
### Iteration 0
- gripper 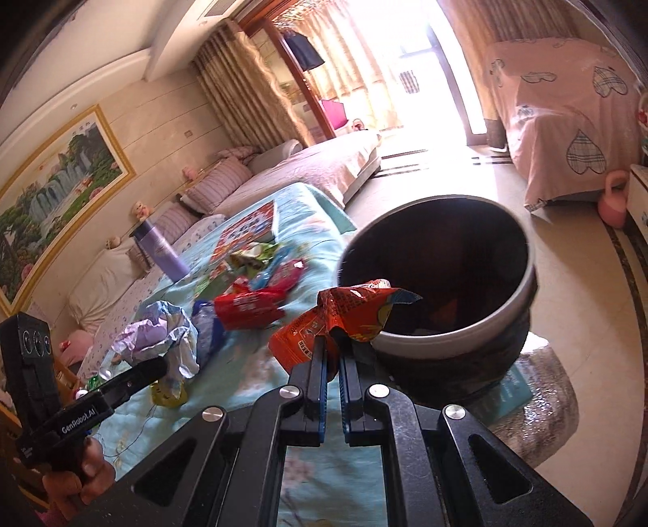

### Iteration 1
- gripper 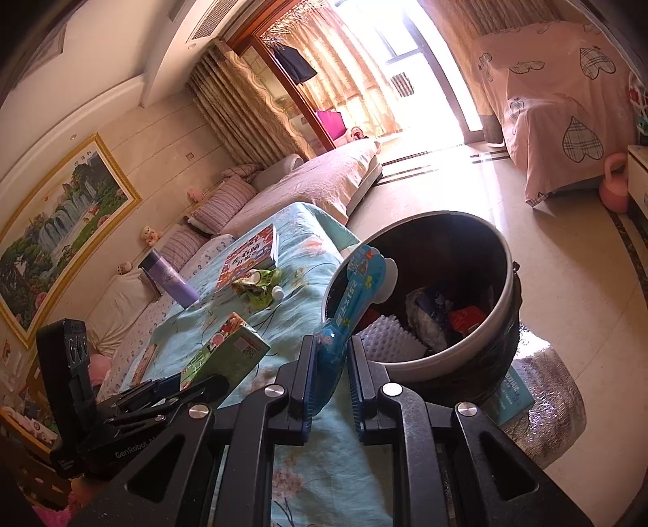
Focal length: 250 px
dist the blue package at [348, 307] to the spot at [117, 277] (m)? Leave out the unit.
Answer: 2.552
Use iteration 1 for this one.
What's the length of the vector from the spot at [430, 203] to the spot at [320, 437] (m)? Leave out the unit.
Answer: 1.413
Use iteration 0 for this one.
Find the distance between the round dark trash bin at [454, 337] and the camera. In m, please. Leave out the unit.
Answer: 0.147
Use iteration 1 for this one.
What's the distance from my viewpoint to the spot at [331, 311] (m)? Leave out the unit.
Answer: 0.270
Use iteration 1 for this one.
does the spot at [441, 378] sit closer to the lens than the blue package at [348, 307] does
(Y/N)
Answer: N
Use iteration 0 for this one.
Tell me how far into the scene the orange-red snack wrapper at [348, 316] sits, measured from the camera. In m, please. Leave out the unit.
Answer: 0.105
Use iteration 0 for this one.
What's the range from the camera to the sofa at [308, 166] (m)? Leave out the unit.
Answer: 1.424
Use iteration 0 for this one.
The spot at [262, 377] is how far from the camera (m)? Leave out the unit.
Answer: 0.230
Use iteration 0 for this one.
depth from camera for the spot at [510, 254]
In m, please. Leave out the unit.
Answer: 0.211
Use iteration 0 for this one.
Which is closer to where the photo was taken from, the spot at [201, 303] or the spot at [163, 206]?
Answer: spot at [201, 303]
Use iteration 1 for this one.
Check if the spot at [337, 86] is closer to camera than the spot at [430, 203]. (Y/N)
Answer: N
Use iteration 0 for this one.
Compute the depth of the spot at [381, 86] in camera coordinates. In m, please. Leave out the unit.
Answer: 2.638
